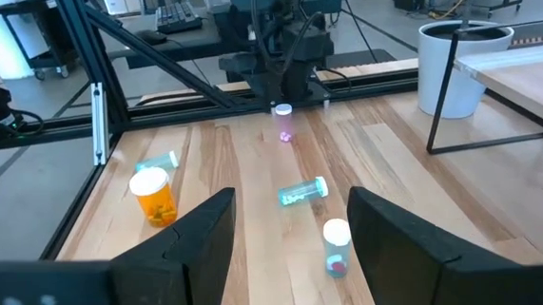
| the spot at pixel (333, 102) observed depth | 64.1 centimeters |
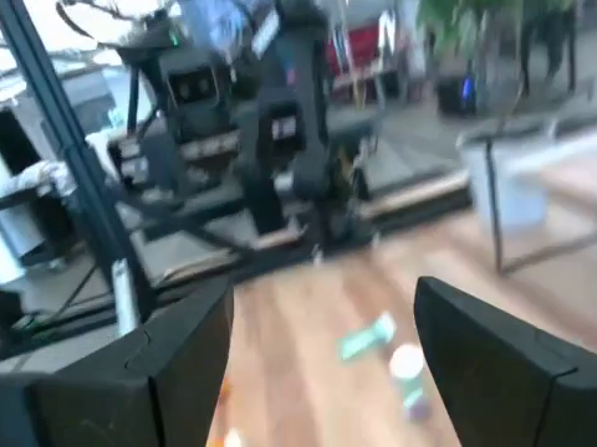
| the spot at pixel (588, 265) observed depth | 49.7 centimeters |
